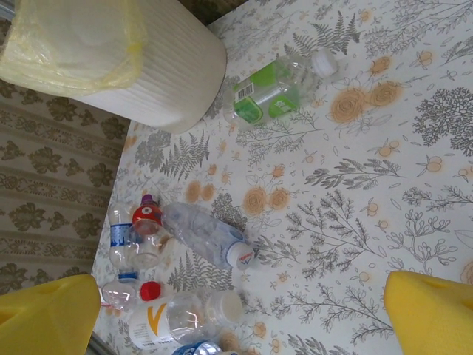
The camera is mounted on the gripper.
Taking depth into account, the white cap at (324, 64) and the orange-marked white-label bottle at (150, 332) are four hundred eleven millimetres apart.
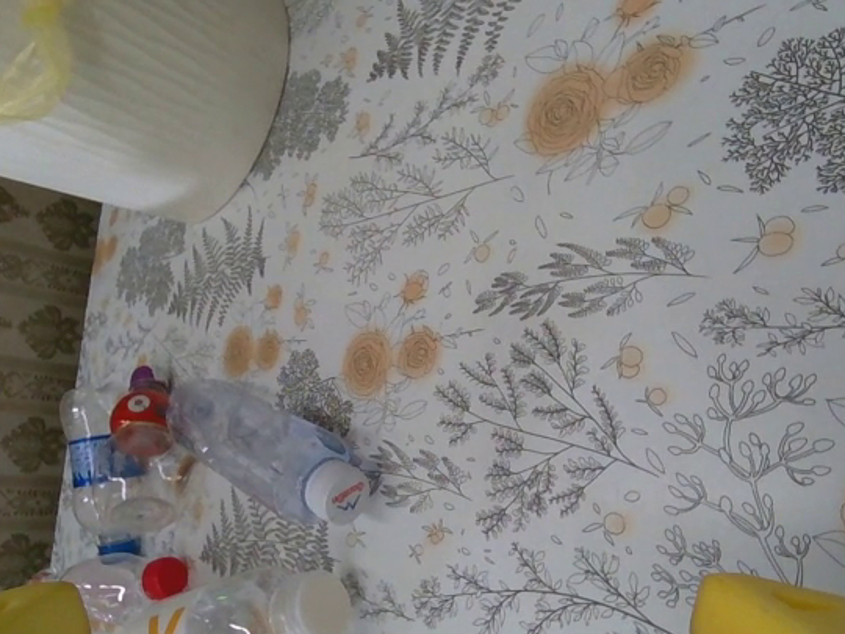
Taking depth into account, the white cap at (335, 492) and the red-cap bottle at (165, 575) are two hundred twenty-five millimetres apart.
